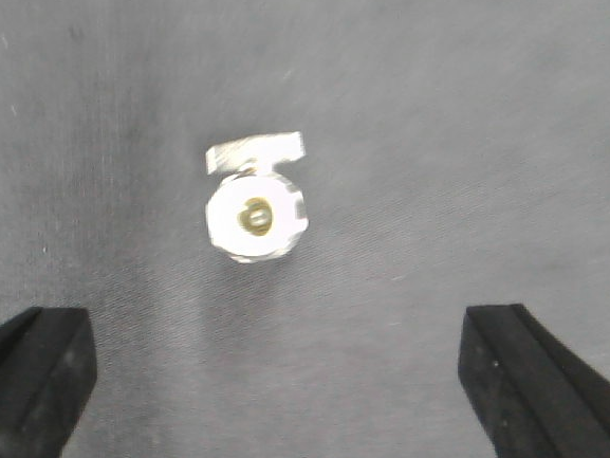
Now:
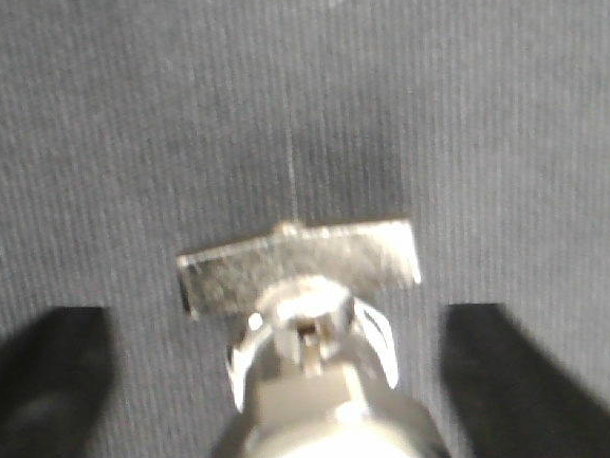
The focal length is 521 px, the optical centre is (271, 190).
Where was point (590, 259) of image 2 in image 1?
[415, 173]
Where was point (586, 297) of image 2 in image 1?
[415, 192]
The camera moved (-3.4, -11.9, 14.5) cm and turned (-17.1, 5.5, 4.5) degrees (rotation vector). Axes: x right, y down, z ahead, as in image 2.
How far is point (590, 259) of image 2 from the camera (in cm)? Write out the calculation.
Same point in image 1: (415, 173)
Lens distortion: small
Without the rotation = (415, 173) rotated by (17.1, -5.5, -4.5) degrees = (361, 3)
Disparity in y = 3 - 259 = -256 px
Pixels from centre = 3 - 190 = -187 px
Depth = (focal length · move down - pixels from centre · move ahead) / disparity = (521 · (-11.9) - (-187) · 14.5) / (-256) = (-6199.9 - (-2711.5)) / (-256) = -3488.4 / (-256) = 13.6 cm
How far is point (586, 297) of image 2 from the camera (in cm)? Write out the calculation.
Same point in image 1: (415, 192)
Lens distortion: small
Without the rotation = (415, 192) rotated by (17.1, -5.5, -4.5) degrees = (361, 24)
Disparity in y = 24 - 297 = -273 px
Pixels from centre = 24 - 190 = -166 px
Depth = (focal length · move down - pixels from centre · move ahead) / disparity = (521 · (-11.9) - (-166) · 14.5) / (-273) = (-6199.9 - (-2407)) / (-273) = -3792.9 / (-273) = 13.9 cm
